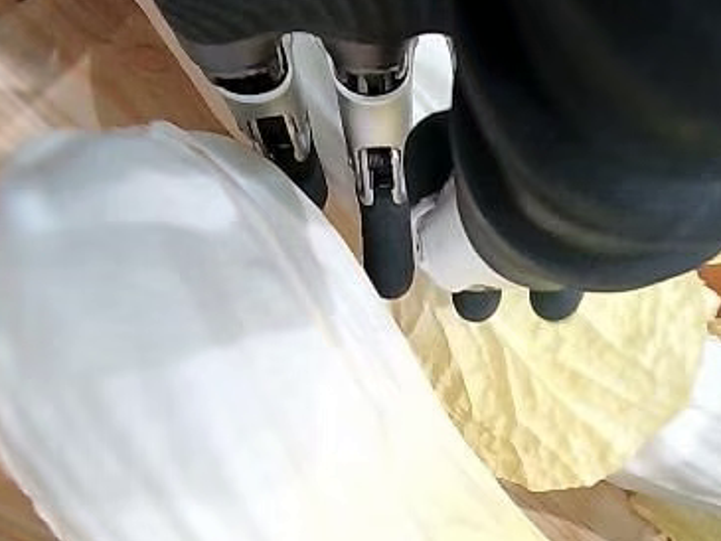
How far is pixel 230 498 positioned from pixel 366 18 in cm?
9.1

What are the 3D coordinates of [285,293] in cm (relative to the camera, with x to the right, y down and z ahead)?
(-1.6, 0.5, 13.4)

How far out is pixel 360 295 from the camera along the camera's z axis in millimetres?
139

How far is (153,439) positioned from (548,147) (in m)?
0.095

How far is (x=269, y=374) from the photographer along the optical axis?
0.128 meters

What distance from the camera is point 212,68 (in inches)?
4.96

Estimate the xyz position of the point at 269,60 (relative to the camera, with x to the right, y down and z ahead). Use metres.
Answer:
(-0.016, -0.039, 0.127)

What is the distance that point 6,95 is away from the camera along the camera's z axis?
20.1 centimetres

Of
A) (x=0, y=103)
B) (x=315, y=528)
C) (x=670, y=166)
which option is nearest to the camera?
(x=670, y=166)

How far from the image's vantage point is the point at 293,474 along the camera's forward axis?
12.4 centimetres

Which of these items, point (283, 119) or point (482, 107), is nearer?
point (482, 107)

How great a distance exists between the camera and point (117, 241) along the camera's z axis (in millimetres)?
131

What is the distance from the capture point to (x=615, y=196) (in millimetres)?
65

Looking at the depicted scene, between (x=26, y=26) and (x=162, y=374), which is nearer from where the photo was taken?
(x=162, y=374)

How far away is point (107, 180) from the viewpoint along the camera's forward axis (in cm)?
13.5

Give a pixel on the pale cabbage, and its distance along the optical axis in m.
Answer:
(253, 466), 0.122 m

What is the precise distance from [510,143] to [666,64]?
2.0 centimetres
